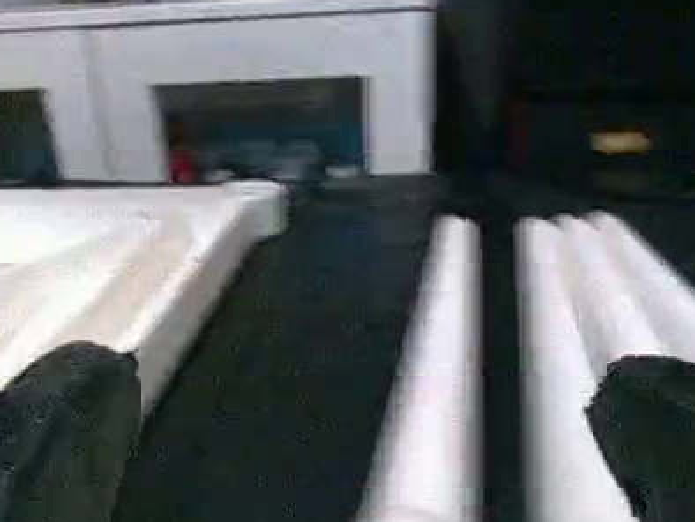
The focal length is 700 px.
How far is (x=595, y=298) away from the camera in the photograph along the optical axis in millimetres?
369

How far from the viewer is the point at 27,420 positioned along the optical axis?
0.237 ft

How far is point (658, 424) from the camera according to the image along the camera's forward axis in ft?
0.280

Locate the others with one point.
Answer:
(422, 480)

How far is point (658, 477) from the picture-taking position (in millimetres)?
86

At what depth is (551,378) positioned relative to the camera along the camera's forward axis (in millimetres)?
305

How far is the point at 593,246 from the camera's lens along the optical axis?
44.3cm

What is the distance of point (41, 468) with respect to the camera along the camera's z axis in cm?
6.7

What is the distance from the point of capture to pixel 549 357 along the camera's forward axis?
32.2 centimetres
